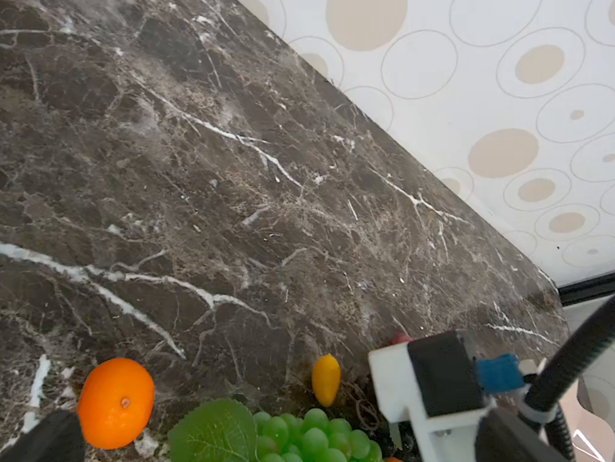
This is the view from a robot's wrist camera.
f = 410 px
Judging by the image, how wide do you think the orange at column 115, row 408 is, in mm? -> 40
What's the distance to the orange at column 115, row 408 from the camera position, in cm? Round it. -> 23
